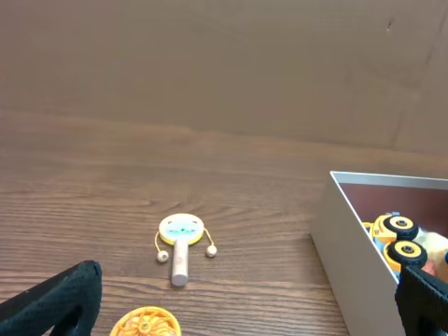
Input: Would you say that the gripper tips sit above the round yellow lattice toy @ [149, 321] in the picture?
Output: Yes.
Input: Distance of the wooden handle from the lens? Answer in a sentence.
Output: The wooden handle sits about 31.3 centimeters away.
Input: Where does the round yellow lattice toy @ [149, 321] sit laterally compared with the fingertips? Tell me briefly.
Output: Looks like 7.7 centimeters left.
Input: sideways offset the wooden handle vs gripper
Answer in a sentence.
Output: It comes to 7.3 centimeters left.
